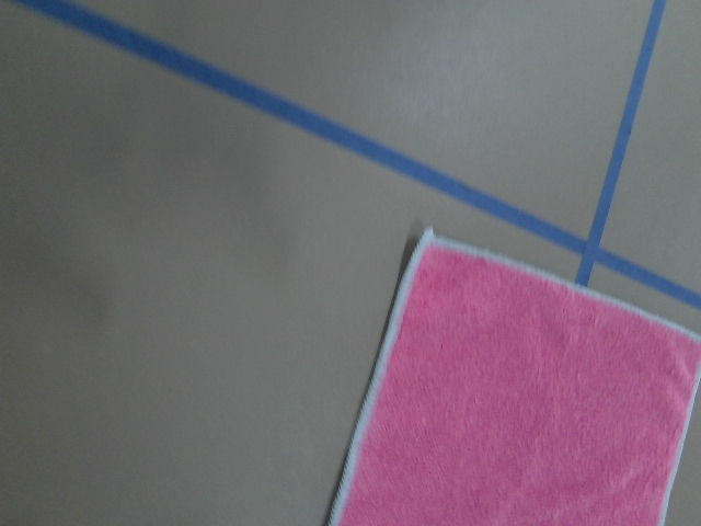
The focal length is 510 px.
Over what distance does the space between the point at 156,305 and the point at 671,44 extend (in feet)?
1.157

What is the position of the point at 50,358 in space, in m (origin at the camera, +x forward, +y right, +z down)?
(0.213, -0.126, 0.039)

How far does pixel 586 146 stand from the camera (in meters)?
0.308

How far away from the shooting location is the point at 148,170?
8.75 inches

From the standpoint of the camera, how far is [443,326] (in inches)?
10.79

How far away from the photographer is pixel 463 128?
277 millimetres

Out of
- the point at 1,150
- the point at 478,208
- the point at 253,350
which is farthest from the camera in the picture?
the point at 478,208

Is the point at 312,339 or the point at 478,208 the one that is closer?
the point at 312,339

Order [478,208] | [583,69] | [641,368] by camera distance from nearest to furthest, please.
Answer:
1. [478,208]
2. [583,69]
3. [641,368]

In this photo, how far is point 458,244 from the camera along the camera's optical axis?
0.276 meters

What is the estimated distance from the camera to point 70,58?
21.0cm

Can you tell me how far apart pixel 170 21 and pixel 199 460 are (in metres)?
0.199

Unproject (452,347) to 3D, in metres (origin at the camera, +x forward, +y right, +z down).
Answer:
(0.276, 0.056, 0.045)

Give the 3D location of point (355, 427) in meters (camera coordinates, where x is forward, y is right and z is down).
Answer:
(0.262, 0.003, 0.084)

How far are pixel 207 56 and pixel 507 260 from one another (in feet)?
0.617

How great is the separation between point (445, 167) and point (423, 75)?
0.049 metres

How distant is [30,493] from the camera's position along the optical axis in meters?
0.212

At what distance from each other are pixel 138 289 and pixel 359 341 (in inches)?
4.28

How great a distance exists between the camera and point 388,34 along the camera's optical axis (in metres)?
0.259

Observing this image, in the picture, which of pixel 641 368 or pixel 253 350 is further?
pixel 641 368

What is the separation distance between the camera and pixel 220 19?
23.0 cm

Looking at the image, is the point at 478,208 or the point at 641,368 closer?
the point at 478,208

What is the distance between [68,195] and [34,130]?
0.028 metres
